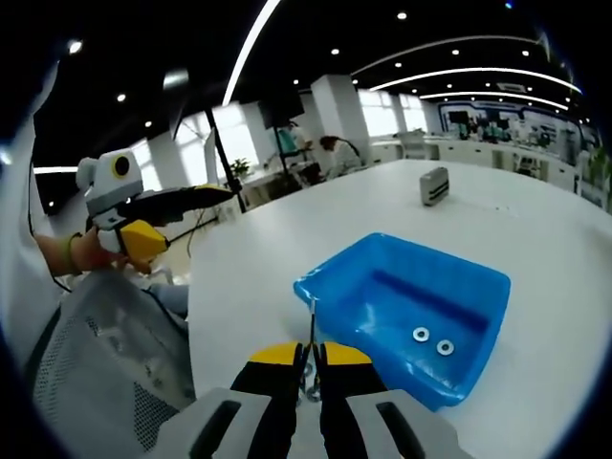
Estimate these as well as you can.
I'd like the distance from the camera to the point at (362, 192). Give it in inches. 22.7 in.
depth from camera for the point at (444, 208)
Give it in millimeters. 353 mm.
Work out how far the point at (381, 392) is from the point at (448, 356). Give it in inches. 4.7 in.
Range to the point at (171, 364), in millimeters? 160 mm.
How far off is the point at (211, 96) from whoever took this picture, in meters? 2.802 m.
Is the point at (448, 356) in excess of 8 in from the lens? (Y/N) N.
